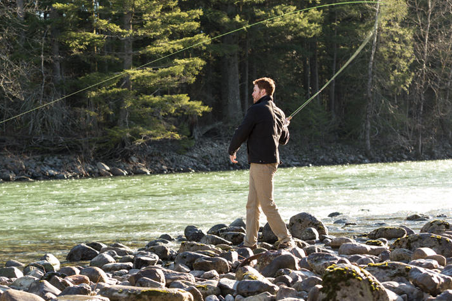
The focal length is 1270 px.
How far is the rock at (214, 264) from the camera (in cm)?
1044.5
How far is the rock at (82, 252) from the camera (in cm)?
1236.7
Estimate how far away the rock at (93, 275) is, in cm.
985.2
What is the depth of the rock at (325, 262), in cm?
985.2
